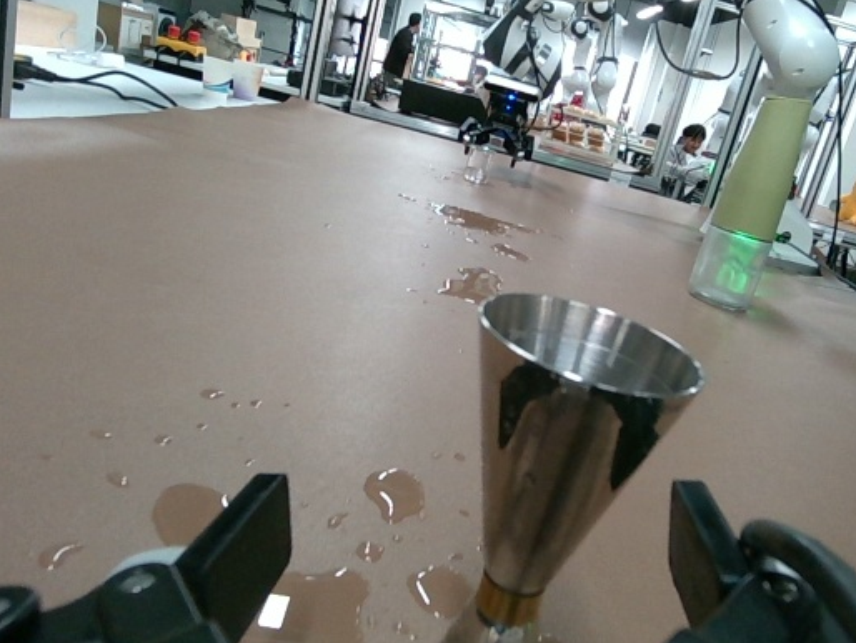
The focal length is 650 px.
In order to align with the jigger, should the arm translate left or right?
Answer:
right
How far is the jigger from where the picture was taken (centimeters)? Number only.
Answer:
11.1
